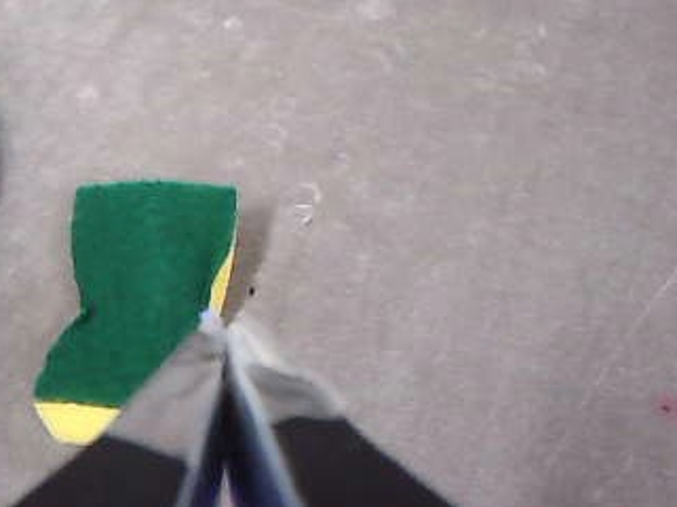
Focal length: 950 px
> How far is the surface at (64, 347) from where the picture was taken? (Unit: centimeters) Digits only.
34.3
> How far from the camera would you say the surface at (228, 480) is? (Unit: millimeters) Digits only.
129
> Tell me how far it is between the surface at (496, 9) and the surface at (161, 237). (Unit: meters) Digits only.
0.235
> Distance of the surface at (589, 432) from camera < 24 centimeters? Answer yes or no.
No.
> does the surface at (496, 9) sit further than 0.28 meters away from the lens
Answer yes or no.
Yes.
